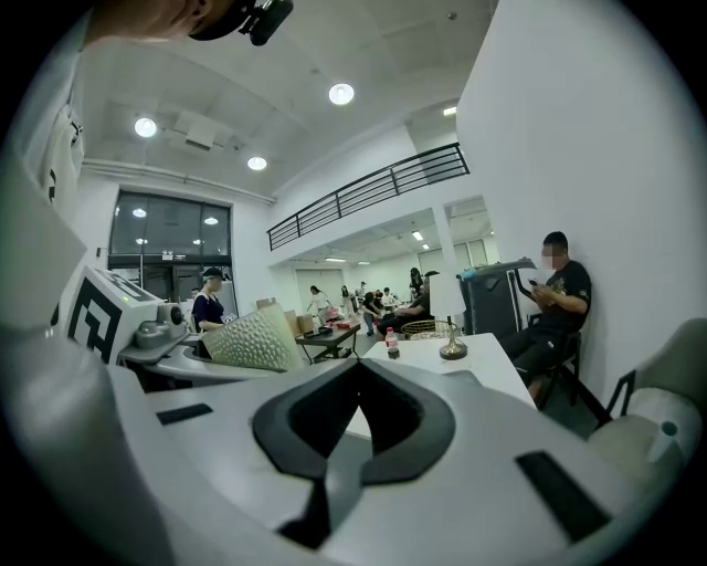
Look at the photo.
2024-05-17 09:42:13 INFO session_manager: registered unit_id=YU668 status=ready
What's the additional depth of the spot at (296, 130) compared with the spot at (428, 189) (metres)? ~0.56m
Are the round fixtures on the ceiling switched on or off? Switched on.
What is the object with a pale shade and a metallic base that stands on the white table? A table lamp.
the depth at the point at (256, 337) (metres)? ~0.16m
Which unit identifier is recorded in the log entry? The recorded unit identifier is YU668.
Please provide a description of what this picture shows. The picture is a wide-angle view past a dark gripper into a high-ceilinged white room with a railed upper level, where several people sit or stand among tables and assorted objects.
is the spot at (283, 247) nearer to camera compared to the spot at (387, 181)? no
